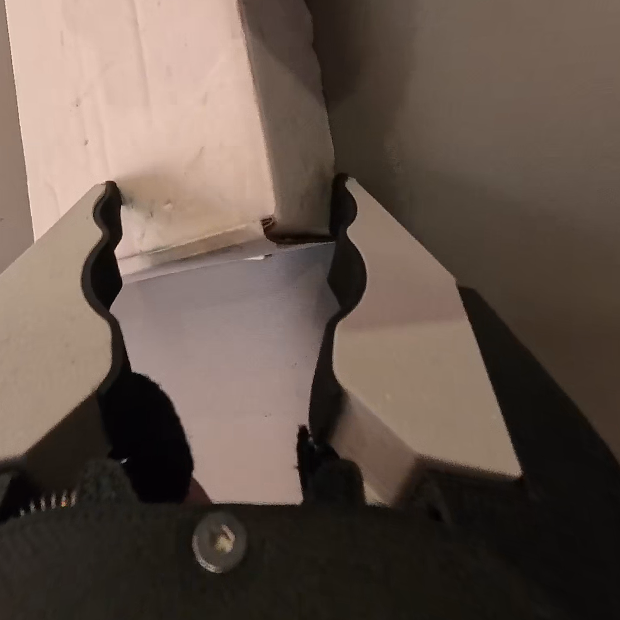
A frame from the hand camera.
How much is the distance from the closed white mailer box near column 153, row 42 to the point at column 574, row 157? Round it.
5 in

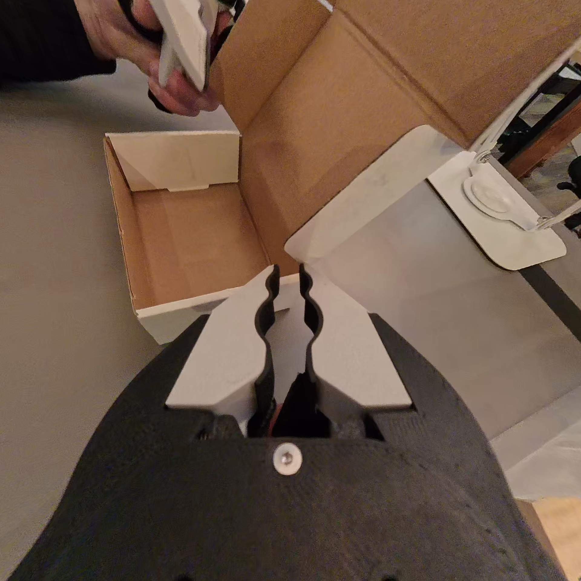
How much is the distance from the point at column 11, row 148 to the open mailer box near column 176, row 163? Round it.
6 in

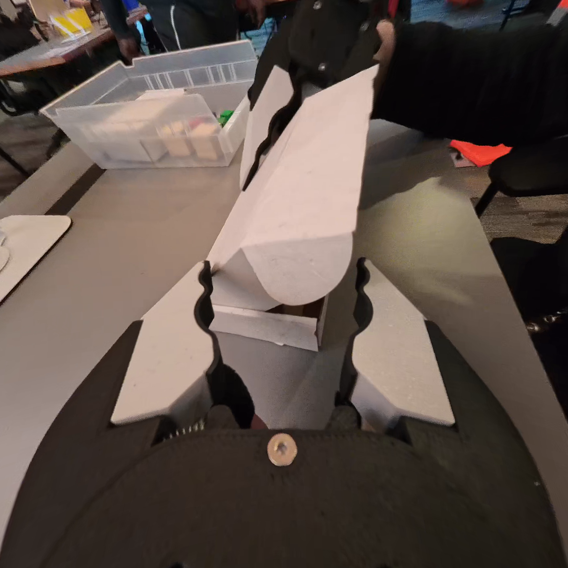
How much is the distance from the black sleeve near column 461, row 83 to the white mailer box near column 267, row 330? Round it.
14 in

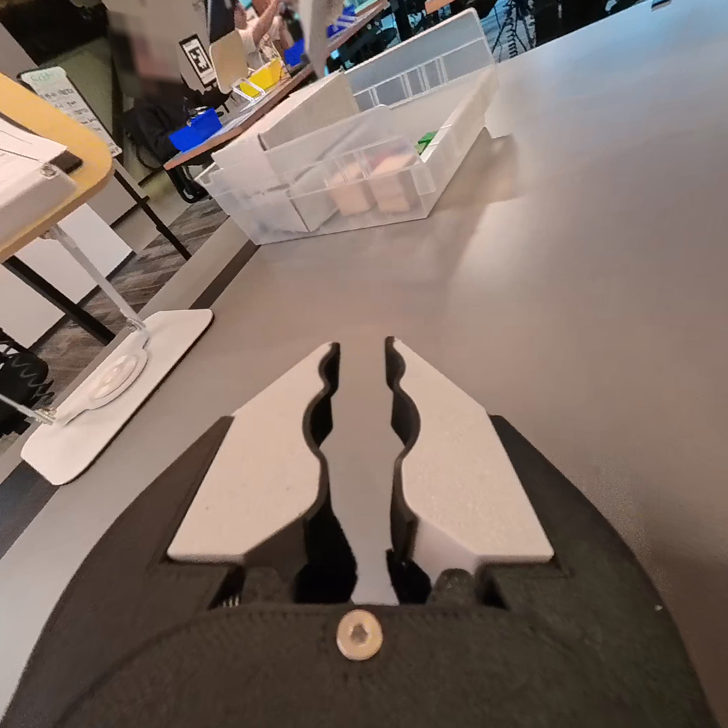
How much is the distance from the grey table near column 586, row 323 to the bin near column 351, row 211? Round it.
11 in

